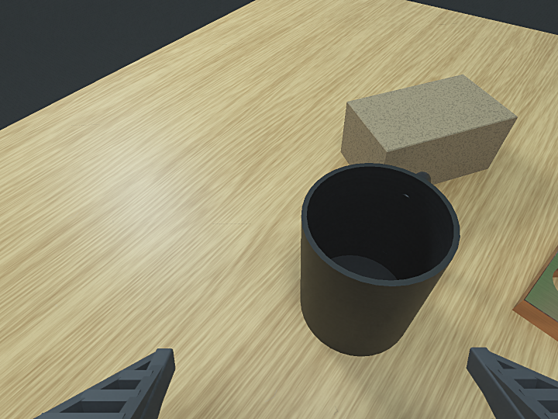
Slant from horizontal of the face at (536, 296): 0°
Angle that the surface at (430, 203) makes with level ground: 90°
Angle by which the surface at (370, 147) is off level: 90°
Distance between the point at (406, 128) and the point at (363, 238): 10.5 centimeters
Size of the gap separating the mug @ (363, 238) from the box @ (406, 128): 4.1 centimeters
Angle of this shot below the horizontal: 51°
